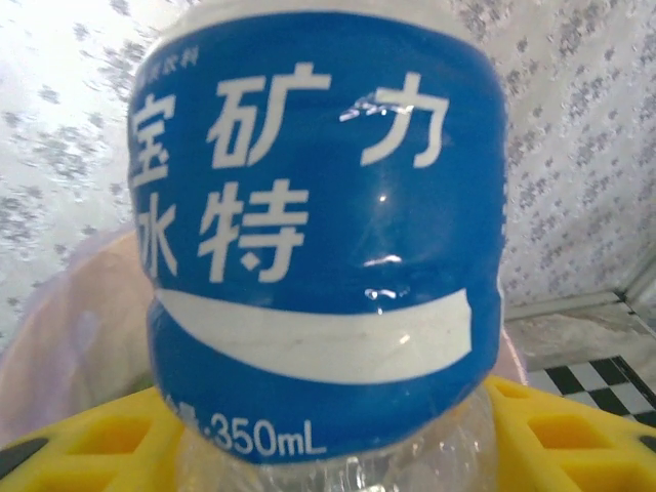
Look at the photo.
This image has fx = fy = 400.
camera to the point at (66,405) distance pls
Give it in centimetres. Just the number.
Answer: 19.6
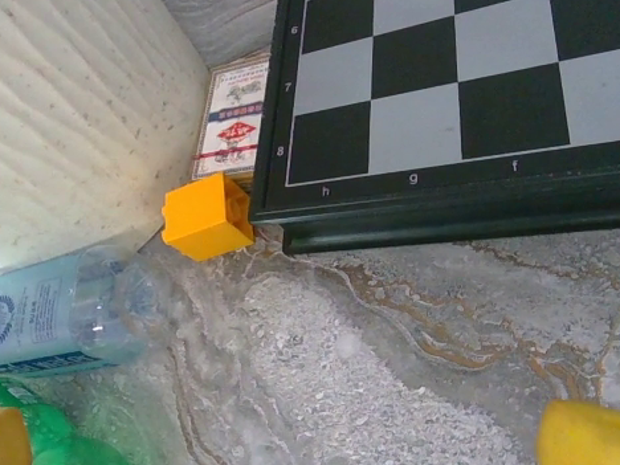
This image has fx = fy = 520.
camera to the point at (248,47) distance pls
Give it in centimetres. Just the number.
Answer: 35.9
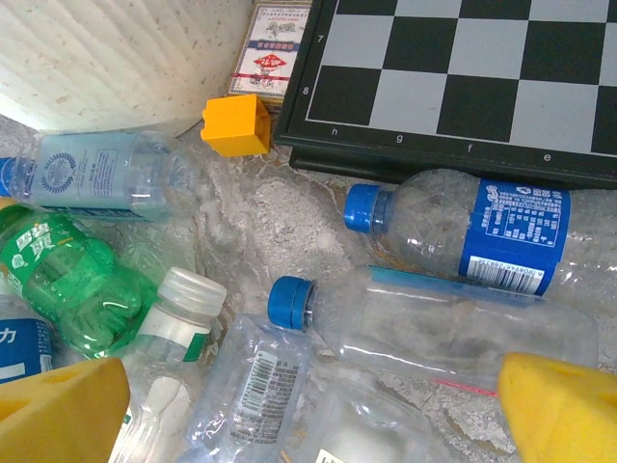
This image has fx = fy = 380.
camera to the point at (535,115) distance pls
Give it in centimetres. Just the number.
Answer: 20.7
